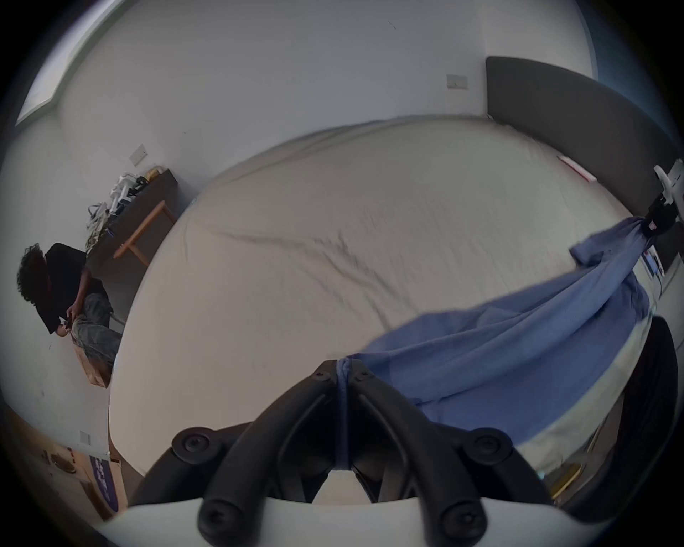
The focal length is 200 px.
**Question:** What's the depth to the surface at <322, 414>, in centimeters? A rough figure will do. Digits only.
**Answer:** 7

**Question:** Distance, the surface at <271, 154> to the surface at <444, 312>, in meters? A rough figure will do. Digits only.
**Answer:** 1.12

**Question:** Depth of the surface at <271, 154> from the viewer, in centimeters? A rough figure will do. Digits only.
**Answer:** 94

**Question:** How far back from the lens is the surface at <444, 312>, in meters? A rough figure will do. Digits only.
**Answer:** 0.25

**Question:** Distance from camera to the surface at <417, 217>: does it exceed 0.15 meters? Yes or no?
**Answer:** Yes.

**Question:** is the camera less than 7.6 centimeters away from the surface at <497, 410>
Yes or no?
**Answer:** No.

